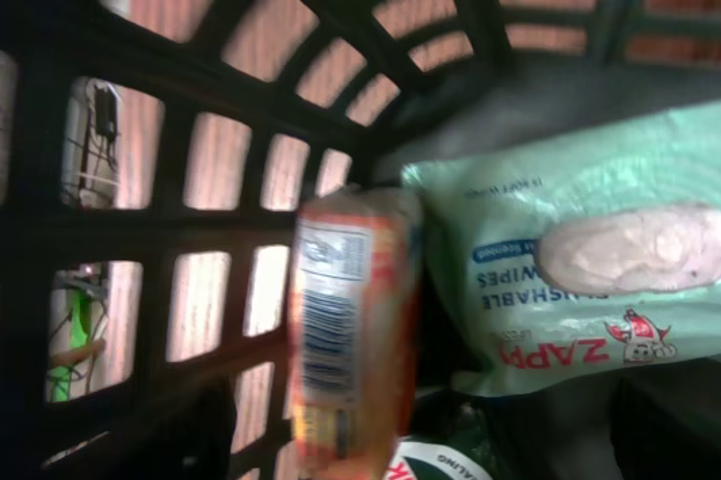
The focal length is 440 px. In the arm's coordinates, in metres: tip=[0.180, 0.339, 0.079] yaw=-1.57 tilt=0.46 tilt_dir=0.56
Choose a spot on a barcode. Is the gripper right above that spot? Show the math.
Barcode: pixel (328, 311)
Where the gripper would land: (447, 348)
Offset right in the picture ≈ -0.023 m
Offset up in the picture ≈ 0.017 m
Picture right, in the arm's axes = (cos(yaw), sin(yaw)) = (cos(-1.57), sin(-1.57)) = (0.001, -1.000)
Picture up, in the arm's axes = (-sin(yaw), cos(yaw)) = (1.000, 0.001)
Move = offset right × picture right + offset up × picture up = -0.023 × (0.001, -1.000) + 0.017 × (1.000, 0.001) = (0.017, 0.023) m
Target = tip + move = (0.180, 0.339) + (0.017, 0.023) = (0.197, 0.362) m
Distance to move = √(0.017² + 0.023²) = 0.029 m
Lined up (within 0.02 m)? 0.029 ≥ 0.02, so no
